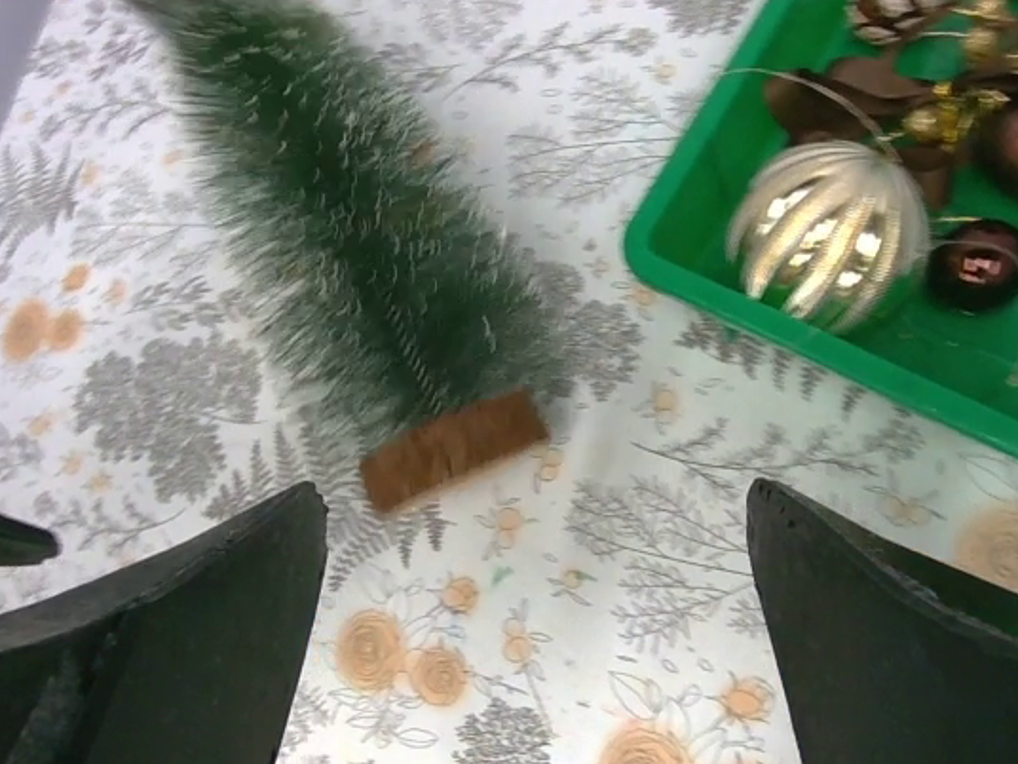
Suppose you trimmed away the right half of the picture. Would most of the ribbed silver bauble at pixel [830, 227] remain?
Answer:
No.
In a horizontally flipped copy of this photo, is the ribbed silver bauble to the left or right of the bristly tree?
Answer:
Left.
